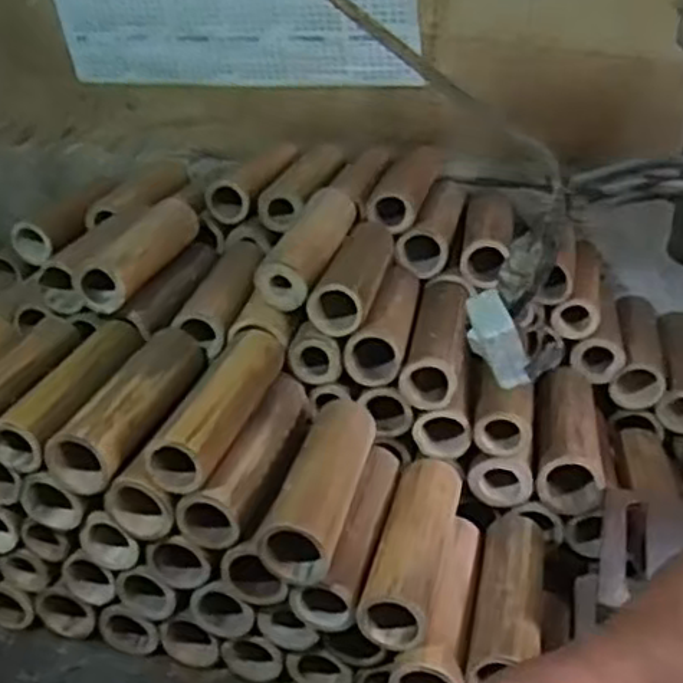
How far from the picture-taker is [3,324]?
2.695 ft

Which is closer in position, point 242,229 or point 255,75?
point 242,229

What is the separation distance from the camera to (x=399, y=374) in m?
0.780

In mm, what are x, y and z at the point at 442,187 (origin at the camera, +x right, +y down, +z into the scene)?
(119, -183, 1046)

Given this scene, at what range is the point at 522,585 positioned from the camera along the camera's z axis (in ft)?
2.311

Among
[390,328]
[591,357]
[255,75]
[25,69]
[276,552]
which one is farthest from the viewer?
[25,69]

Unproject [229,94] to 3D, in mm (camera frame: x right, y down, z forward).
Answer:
(-142, -314, 1099)

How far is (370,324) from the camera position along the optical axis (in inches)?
30.96

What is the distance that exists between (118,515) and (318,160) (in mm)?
526

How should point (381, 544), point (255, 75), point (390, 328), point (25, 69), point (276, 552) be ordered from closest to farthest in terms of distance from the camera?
point (276, 552) → point (381, 544) → point (390, 328) → point (255, 75) → point (25, 69)

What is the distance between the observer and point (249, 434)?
713 millimetres

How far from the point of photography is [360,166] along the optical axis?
3.344 ft

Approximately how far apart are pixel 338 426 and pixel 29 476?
258 mm

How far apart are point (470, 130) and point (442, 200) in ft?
0.342

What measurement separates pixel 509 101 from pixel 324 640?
626 mm

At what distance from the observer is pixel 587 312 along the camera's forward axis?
2.993 ft

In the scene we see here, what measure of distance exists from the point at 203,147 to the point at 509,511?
63.8cm

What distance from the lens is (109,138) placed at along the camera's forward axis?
3.921 feet

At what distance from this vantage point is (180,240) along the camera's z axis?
0.906m

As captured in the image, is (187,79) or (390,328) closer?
(390,328)

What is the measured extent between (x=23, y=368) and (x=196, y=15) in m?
0.511

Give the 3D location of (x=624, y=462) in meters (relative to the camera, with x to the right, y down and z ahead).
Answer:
(0.280, 0.119, 0.886)

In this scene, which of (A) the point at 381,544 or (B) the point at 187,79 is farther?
(B) the point at 187,79
